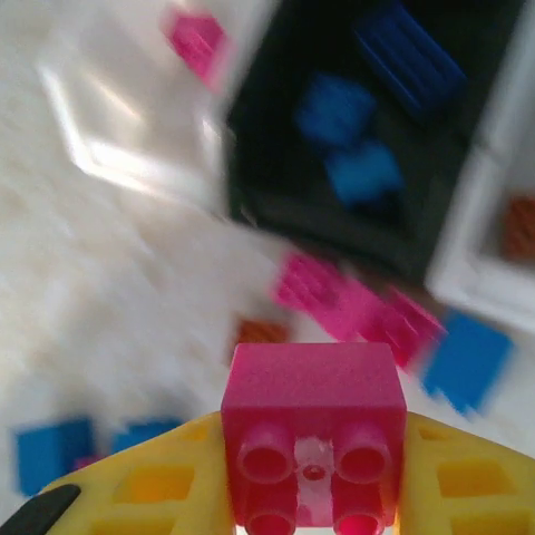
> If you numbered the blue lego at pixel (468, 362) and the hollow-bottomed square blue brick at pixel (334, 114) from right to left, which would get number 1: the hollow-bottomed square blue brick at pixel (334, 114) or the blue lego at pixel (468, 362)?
The blue lego.
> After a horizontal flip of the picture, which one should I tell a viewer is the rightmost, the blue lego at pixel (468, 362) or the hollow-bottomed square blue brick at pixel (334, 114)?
The hollow-bottomed square blue brick.
